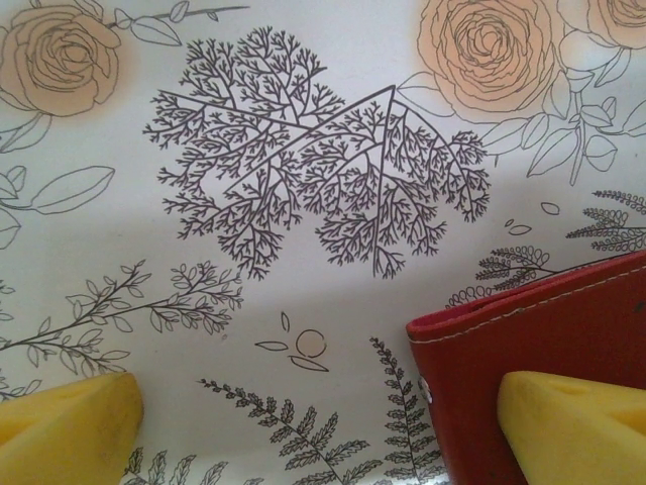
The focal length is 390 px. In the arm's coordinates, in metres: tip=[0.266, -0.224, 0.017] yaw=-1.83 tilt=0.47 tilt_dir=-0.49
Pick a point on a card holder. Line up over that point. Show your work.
Card holder: pixel (575, 323)
Going straight down, the gripper lands at: (331, 379)
Gap right in the image ~ 0.057 m
Gap up in the image ~ 0.014 m
Image right, in the arm's axes = (cos(yaw), sin(yaw)) = (cos(-1.83), sin(-1.83)) = (-0.256, -0.967)
Image up, in the arm's axes = (-sin(yaw), cos(yaw)) = (0.967, -0.256)
Move = gap right * image right + gap up * image up = 0.057 * (-0.256, -0.967) + 0.014 * (0.967, -0.256) = (-0.001, -0.059) m
Goal = tip + move = (0.266, -0.224) + (-0.001, -0.059) = (0.265, -0.283) m
Length of the move = sqrt((-0.001)**2 + (-0.059)**2) = 0.059 m
Lined up before moving (within 0.02 m)? 0.059 >= 0.02, so no
